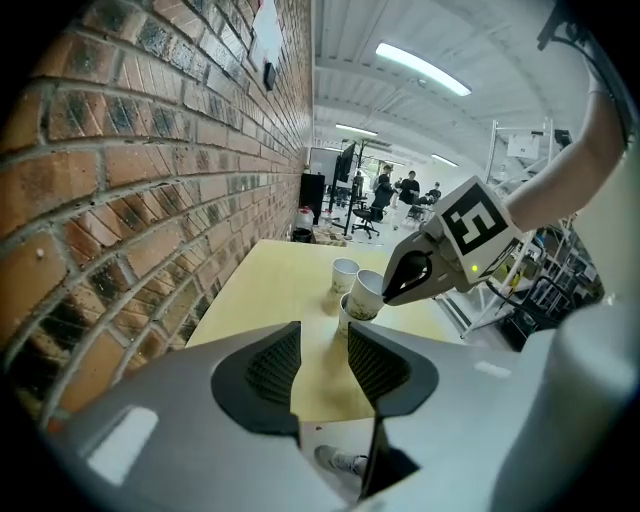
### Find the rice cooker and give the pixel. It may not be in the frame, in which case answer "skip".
skip

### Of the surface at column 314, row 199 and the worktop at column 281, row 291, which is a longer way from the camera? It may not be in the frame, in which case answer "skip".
That's the surface at column 314, row 199.

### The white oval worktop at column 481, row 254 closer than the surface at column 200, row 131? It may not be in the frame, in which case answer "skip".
skip

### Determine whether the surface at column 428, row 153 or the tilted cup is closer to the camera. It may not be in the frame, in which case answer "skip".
The nearer one is the tilted cup.

